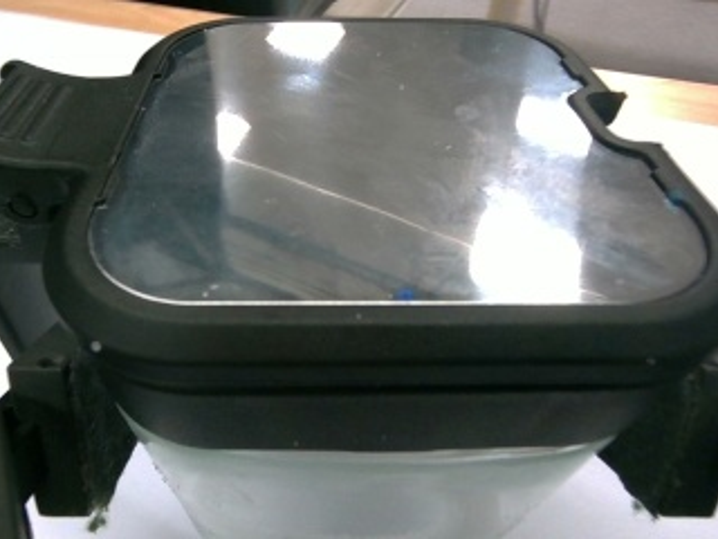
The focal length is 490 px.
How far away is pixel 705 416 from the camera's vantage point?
0.240ft

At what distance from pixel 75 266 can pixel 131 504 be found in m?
0.133

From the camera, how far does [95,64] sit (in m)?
0.348

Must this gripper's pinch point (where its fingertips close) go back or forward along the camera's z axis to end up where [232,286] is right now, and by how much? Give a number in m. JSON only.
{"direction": "back", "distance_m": 0.059}

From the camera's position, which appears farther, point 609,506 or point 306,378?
point 609,506

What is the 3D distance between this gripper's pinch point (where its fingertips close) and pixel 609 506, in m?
0.112

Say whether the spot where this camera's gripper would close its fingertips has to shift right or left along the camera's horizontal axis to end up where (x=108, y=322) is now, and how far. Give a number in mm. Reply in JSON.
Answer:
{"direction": "left", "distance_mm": 25}

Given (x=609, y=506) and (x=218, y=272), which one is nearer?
(x=218, y=272)

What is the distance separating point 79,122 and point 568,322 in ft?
0.252

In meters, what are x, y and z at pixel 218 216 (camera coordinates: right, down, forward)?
(-0.019, -0.007, 0.063)

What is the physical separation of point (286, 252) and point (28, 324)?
67mm

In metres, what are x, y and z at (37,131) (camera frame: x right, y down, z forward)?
(-0.051, -0.022, 0.072)

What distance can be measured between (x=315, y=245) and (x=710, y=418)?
61mm

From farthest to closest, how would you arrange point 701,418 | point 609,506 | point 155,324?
point 609,506
point 701,418
point 155,324

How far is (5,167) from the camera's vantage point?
6.6 centimetres

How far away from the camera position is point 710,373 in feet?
0.231

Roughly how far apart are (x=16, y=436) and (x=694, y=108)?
0.371 meters

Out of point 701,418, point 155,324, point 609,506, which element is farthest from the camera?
point 609,506

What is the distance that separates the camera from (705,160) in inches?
10.50

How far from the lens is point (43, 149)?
69mm

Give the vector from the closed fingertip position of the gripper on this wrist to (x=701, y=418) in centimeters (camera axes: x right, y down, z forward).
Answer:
(5.0, 1.3, -3.9)

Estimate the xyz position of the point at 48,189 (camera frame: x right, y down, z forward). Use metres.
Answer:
(-0.046, -0.012, 0.067)

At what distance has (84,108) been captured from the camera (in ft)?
0.257

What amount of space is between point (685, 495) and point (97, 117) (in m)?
0.111

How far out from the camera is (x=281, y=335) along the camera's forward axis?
50 mm

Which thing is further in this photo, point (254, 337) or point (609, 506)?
point (609, 506)

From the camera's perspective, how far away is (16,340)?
0.303ft
